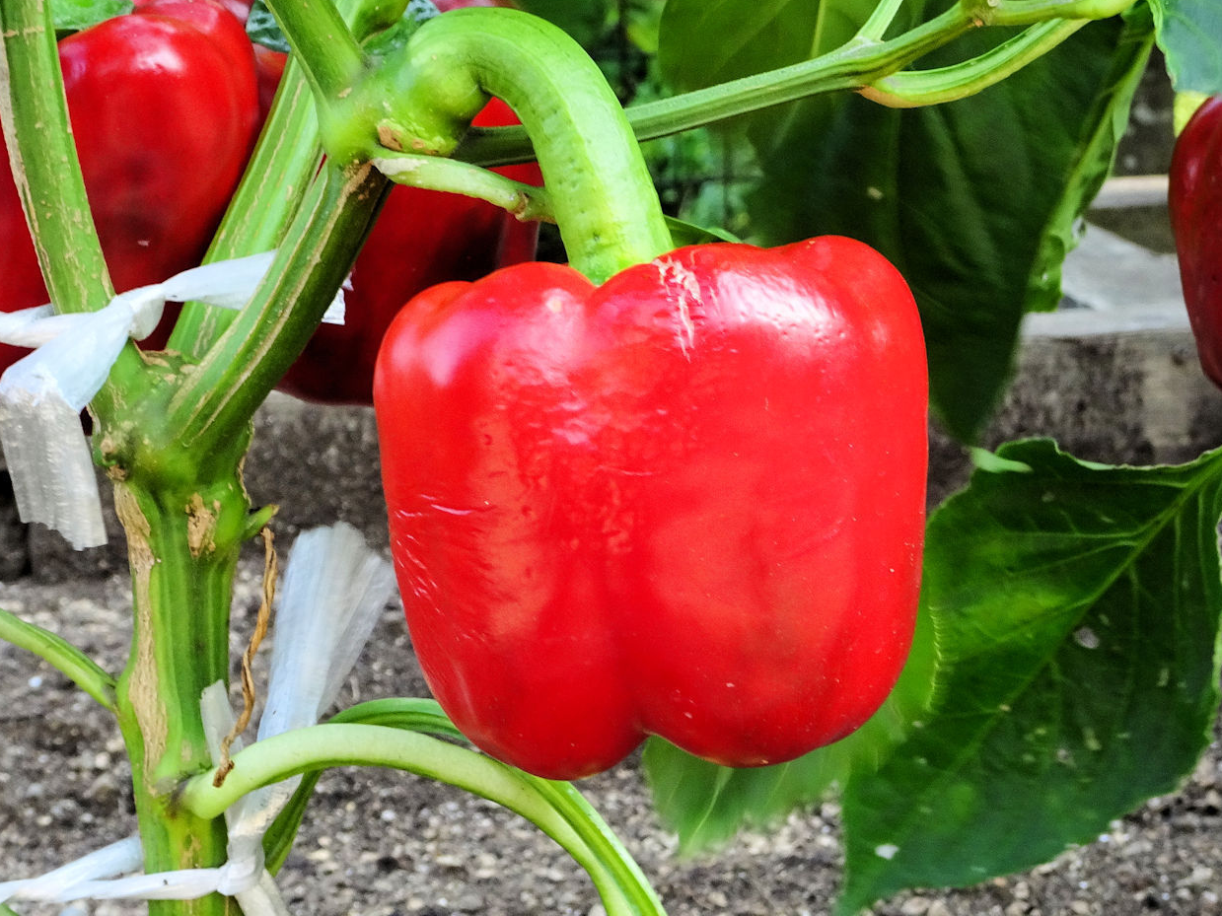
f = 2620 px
1. Would you mind estimating how wide the dark red bell pepper at (x=658, y=502) is, in centimetres? Number only.
8.6
